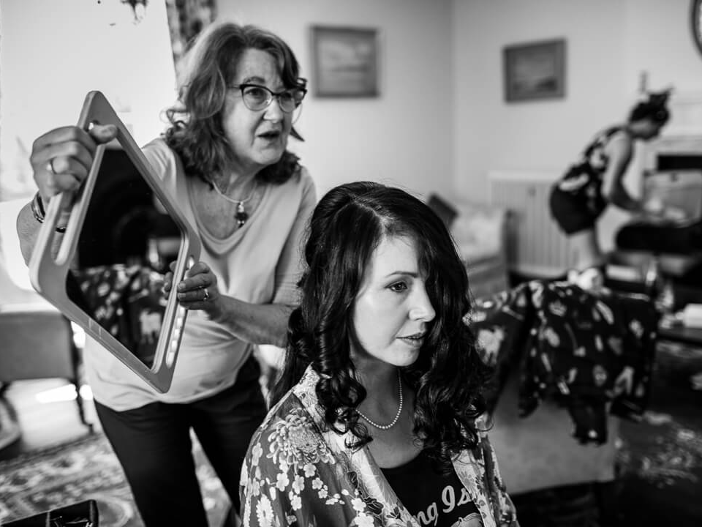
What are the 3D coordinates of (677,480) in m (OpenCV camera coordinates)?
(1.20, 0.80, 2.48)

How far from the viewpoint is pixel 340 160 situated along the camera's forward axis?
211 inches

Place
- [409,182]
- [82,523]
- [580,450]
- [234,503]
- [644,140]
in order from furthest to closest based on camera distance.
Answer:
[409,182] > [644,140] > [580,450] > [234,503] > [82,523]

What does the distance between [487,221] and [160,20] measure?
4.32 metres

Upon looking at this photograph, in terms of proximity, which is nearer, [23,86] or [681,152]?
[23,86]

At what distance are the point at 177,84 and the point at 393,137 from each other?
14.7ft

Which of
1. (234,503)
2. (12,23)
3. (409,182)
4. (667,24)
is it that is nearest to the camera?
(12,23)

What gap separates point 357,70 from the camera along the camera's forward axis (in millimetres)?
5320

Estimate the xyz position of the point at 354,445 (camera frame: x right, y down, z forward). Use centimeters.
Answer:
(1, 28, 105)

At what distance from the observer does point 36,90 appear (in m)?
0.93

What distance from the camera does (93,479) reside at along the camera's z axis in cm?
264

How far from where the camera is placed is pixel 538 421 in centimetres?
209

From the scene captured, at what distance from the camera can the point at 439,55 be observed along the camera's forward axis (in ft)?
19.4

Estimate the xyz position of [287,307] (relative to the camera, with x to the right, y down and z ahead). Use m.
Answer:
(-0.13, 0.09, 1.35)

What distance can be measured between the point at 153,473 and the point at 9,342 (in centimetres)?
198

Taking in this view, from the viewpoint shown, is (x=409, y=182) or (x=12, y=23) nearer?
(x=12, y=23)

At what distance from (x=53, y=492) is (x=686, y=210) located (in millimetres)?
3985

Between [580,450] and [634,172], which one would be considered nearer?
[580,450]

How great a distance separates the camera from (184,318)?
110cm

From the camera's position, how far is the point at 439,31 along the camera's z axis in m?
5.88

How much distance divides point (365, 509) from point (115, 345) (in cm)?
44

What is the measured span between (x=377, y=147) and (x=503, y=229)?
1252 mm

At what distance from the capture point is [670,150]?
15.7 feet
